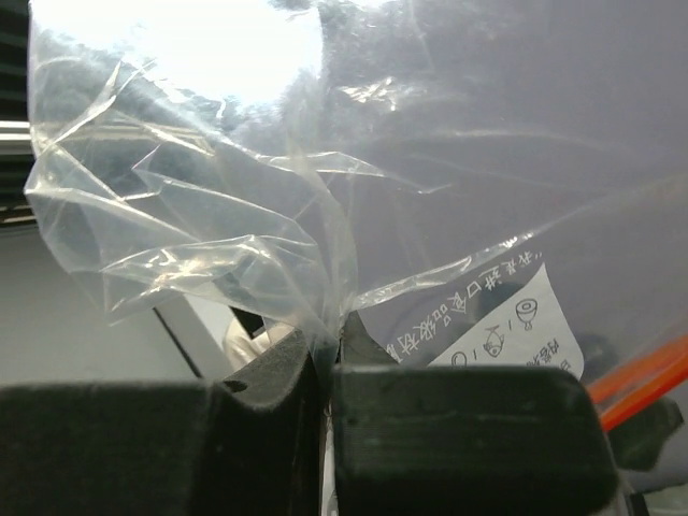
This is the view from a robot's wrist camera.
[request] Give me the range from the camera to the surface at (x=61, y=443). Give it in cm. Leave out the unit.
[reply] 3.0
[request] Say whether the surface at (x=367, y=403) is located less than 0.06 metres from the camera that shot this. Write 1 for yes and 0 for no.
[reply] 1
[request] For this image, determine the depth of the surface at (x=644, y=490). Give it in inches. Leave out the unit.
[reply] 25.2
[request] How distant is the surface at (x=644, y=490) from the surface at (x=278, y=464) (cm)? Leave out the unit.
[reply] 81.1
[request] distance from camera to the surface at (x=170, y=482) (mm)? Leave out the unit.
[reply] 29
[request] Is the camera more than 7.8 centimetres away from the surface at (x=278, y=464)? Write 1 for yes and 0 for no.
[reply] 0
